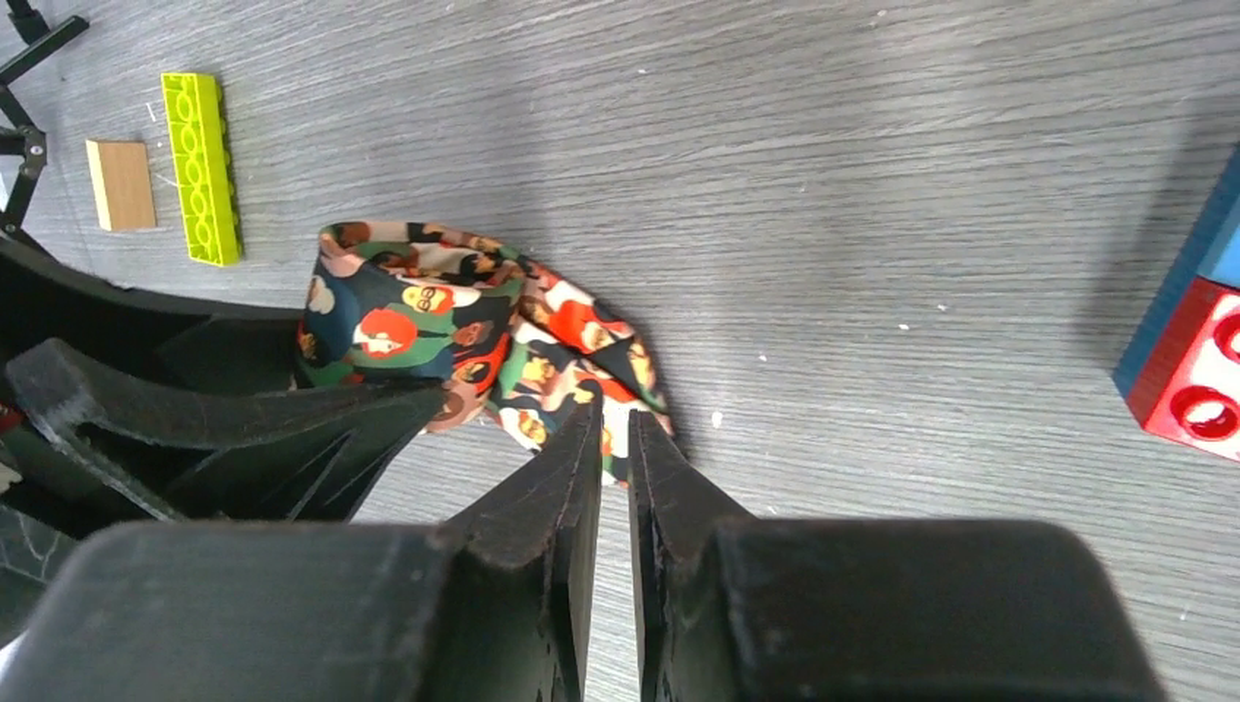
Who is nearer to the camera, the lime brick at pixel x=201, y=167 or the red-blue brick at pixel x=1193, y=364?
Going with the red-blue brick.
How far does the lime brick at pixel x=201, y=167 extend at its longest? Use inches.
About 3.8 inches, I think.
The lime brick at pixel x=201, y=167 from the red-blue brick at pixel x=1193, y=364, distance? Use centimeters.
I get 40.2 centimeters.
